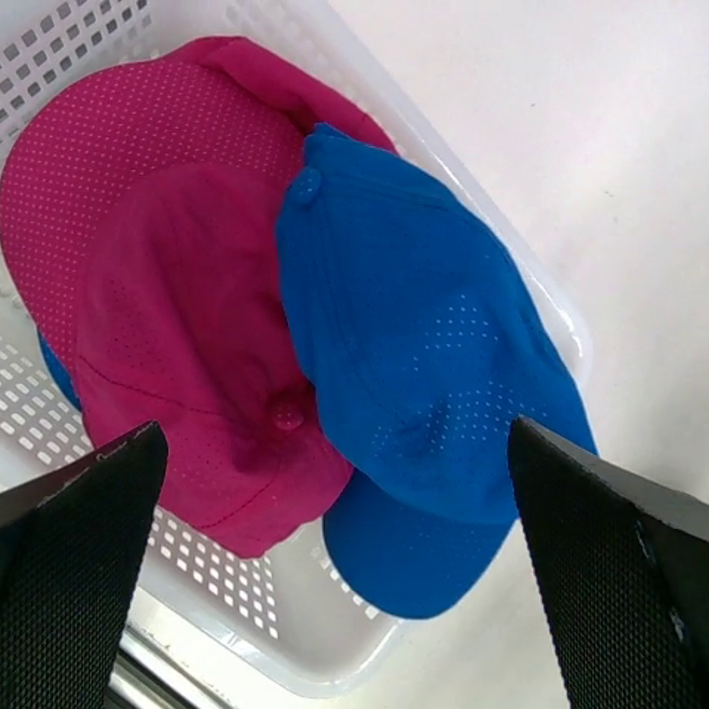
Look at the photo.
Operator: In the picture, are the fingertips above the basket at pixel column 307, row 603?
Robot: Yes.
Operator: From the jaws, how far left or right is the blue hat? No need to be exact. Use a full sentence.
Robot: Seen from the wrist camera, the blue hat is offset from the fingertips by 0.03 metres right.
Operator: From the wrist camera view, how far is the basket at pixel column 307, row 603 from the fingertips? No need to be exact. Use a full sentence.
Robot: From the end effector fingertips to the basket it is 0.23 metres.
